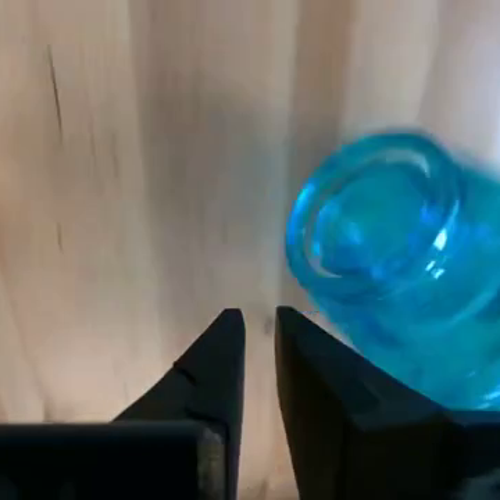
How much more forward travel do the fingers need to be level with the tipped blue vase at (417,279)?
51 mm
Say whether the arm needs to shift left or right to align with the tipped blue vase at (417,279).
Right
